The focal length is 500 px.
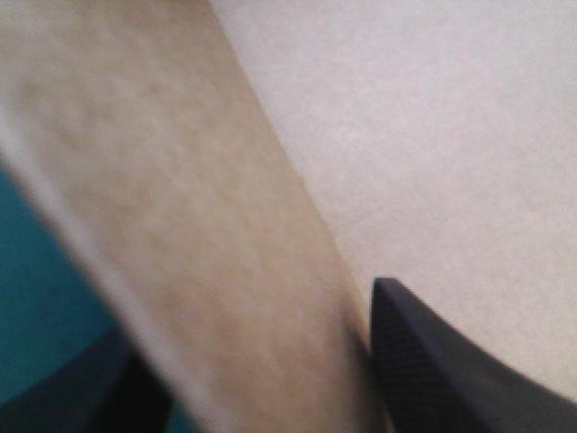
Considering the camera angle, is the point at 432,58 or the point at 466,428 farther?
the point at 432,58

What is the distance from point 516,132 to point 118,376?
132mm

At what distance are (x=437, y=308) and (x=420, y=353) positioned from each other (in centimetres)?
8.5

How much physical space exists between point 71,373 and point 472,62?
0.132 meters

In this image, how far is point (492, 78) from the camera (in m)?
0.150

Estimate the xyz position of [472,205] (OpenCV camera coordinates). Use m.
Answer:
(0.058, -0.004, 0.160)

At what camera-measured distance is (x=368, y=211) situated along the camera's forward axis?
0.159 meters

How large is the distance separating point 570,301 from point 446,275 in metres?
0.042

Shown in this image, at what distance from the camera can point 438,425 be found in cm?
8.2

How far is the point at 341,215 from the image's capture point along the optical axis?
0.159 m

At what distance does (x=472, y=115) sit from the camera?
6.01 inches

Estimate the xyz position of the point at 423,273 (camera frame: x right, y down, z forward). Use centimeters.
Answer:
(4.4, 1.8, 16.6)

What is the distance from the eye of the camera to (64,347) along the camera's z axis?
0.551 ft

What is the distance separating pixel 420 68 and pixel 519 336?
0.312 ft

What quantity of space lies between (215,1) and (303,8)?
0.026 m

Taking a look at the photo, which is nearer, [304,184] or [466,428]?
[466,428]

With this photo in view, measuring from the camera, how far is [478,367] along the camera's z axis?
8.2 centimetres

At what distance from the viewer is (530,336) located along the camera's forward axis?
6.85 inches

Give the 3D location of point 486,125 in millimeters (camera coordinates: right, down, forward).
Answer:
(60, -28, 154)

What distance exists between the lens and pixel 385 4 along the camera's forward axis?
14.3cm

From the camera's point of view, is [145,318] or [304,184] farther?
[304,184]
